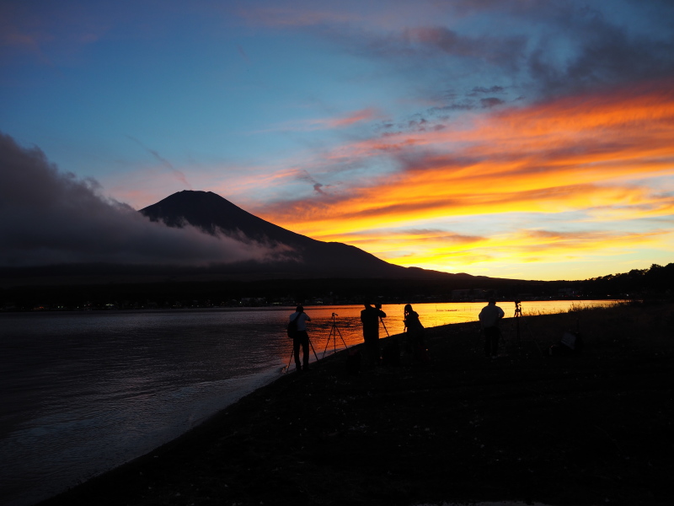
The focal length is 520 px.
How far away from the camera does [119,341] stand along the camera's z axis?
1674 inches

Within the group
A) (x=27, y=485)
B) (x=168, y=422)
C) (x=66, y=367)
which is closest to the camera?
(x=27, y=485)

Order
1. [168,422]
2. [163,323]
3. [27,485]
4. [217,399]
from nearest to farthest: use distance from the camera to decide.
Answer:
[27,485]
[168,422]
[217,399]
[163,323]

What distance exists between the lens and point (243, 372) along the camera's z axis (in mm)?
20875

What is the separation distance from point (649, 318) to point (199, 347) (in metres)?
25.7

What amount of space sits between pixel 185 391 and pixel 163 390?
1.04 metres

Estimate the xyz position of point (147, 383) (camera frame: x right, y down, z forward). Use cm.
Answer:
(-683, 470, 1894)

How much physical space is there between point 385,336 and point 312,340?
538 cm

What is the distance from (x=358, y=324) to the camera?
196ft

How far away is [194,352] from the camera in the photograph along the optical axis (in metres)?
31.0

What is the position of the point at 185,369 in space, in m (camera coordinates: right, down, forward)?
(-6.48, 5.00, 22.48)

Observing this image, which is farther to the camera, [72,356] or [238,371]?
[72,356]

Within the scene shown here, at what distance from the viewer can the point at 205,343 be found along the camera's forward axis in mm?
37156

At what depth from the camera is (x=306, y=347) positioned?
57.2ft

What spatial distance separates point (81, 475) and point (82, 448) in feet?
6.29

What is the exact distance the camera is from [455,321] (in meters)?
54.4

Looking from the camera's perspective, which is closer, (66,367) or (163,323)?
(66,367)

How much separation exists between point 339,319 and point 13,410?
203 feet

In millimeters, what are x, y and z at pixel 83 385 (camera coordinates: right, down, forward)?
(-9068, 4753, 18781)

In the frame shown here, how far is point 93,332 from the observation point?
56406 millimetres

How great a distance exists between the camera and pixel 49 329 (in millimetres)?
64688

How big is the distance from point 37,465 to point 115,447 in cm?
137
